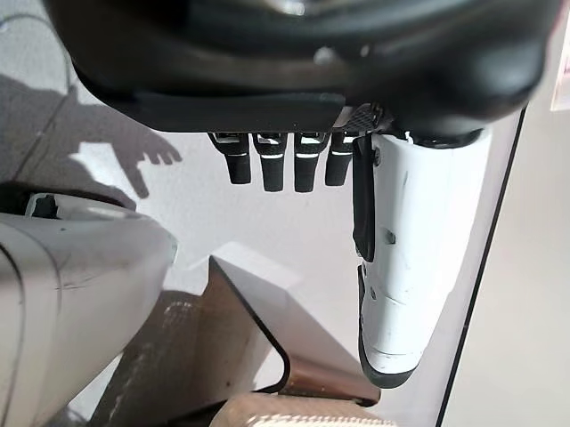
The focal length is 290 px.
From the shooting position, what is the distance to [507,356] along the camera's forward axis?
1.265 metres

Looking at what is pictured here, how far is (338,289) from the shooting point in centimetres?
96.2

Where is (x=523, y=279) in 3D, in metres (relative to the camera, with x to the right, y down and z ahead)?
(1.067, 0.323, 1.327)

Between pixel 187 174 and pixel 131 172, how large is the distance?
10.7cm

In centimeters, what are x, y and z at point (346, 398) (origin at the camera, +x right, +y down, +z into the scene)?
(8.8, 30.7, 46.7)

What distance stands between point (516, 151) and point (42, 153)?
2036 millimetres

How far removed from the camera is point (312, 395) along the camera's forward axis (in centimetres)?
41.4

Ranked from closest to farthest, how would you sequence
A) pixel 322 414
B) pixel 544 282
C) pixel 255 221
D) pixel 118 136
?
pixel 322 414
pixel 118 136
pixel 255 221
pixel 544 282

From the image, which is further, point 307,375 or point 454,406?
point 454,406

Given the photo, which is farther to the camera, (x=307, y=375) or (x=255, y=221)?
(x=255, y=221)

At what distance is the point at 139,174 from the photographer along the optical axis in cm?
57.2

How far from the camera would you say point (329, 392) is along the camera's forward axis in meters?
0.437

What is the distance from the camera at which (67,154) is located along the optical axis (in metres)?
0.505

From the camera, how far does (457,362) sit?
4.702 feet

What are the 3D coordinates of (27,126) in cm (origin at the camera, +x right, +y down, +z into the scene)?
(-43.6, -13.7, 47.1)

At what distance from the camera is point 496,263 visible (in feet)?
4.814

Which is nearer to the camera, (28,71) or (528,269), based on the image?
(28,71)

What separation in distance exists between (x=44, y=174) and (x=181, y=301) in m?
0.357

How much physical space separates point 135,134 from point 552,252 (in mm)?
1642

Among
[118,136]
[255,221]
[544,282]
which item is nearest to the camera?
[118,136]

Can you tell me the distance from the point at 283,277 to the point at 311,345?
332mm

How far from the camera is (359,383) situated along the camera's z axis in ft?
1.612

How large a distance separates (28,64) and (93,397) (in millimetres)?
629
